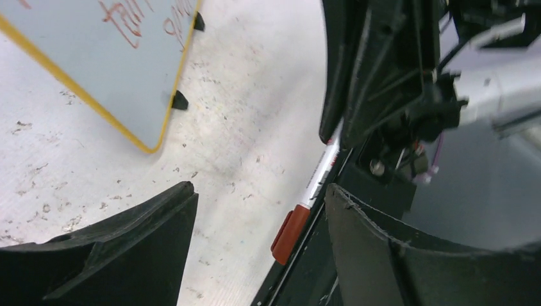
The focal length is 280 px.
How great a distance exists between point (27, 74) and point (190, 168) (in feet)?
0.770

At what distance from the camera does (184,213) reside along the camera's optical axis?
0.129 meters

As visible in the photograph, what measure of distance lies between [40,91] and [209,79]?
220 millimetres

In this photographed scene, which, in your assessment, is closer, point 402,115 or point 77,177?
point 77,177

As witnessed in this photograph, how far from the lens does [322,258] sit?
39.4 cm

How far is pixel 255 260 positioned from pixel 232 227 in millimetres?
53

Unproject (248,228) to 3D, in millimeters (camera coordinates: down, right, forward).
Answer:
(103, -30, 373)

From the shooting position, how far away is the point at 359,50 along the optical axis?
19.4cm

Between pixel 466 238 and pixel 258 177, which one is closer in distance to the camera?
pixel 258 177

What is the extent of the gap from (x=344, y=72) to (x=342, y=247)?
14.0 cm

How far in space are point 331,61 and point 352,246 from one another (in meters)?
0.155

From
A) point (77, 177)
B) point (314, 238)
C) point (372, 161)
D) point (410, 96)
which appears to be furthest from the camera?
point (372, 161)

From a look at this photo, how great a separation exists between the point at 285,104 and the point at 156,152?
223 millimetres

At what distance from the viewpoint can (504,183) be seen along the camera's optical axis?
608 mm

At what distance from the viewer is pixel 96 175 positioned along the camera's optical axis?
0.332 m

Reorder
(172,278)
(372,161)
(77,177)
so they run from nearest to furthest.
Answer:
(172,278) < (77,177) < (372,161)

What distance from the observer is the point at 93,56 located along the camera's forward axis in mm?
236

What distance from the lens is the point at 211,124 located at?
0.411 metres

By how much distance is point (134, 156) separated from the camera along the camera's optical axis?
0.355 meters

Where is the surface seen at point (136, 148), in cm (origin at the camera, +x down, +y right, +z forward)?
(-0.5, -17.6, 36.0)

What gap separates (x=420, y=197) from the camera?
0.502m

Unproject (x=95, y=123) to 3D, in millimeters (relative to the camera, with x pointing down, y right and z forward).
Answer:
(-38, -225, 354)

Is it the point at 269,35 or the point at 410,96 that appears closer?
the point at 410,96
